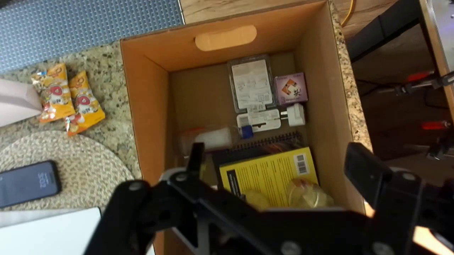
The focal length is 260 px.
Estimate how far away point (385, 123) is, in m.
1.44
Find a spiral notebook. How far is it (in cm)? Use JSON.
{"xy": [284, 142], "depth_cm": 61.8}
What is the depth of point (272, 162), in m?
0.59
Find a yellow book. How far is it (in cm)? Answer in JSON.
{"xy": [262, 174], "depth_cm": 59.0}
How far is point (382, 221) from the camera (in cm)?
8.1
